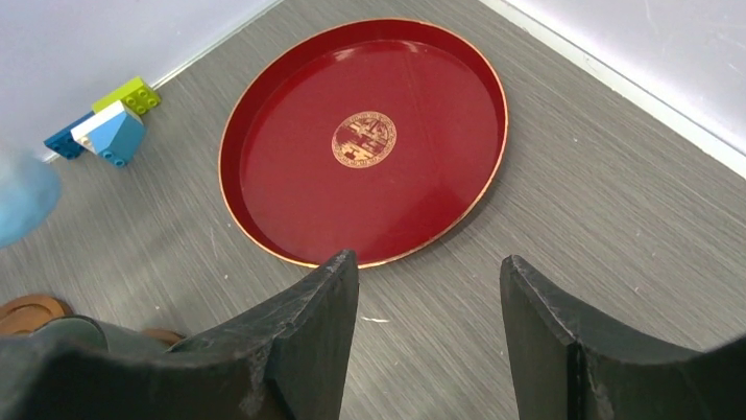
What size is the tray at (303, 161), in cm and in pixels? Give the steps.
Actual span ≈ 30.3 cm
Edges: (231, 214), (495, 73)
Apparent span = √((495 − 231)² + (214 − 73)²) = 299 px
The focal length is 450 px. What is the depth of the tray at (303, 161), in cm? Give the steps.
Distance = focal length × actual span ÷ apparent span = 450 × 30.3 ÷ 299 = 45.6 cm
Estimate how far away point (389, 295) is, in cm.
40.6
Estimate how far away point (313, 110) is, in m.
0.508
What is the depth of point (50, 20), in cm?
50.0
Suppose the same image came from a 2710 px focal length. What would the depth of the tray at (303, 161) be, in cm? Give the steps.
Distance = focal length × actual span ÷ apparent span = 2710 × 30.3 ÷ 299 = 274.6 cm
